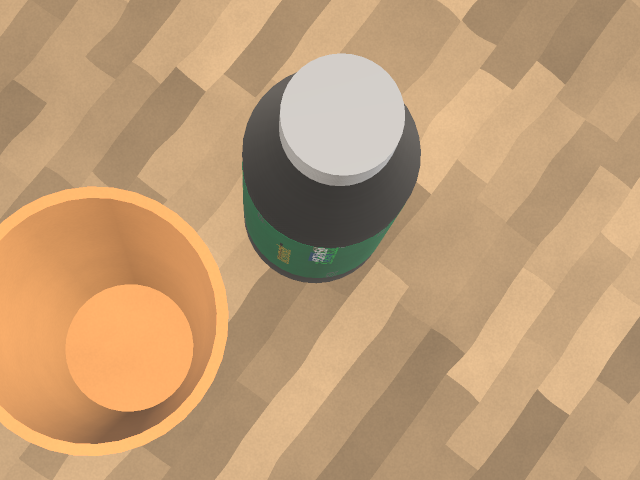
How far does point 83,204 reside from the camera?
1.127ft

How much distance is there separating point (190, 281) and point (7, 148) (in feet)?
0.35

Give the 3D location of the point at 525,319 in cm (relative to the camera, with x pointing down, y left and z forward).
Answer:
(2.7, -7.0, 44.7)

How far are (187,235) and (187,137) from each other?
0.12 metres

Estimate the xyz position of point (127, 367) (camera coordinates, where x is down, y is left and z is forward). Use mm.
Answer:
(42, 64, 434)

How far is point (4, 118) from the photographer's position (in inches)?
17.66

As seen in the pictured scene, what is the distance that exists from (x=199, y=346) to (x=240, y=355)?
41mm

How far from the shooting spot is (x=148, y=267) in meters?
0.41

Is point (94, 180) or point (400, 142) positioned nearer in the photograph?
point (400, 142)

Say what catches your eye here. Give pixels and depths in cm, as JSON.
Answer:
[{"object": "cup", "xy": [105, 321], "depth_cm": 43.6}]

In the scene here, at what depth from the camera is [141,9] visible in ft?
1.50

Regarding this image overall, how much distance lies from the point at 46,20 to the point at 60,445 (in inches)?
7.15

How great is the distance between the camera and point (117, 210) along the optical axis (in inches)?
13.75

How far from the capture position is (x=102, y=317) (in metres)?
0.44

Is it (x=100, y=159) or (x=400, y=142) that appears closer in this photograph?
(x=400, y=142)

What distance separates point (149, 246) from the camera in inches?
14.94

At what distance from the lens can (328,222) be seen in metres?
0.34

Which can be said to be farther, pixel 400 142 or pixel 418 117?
pixel 418 117
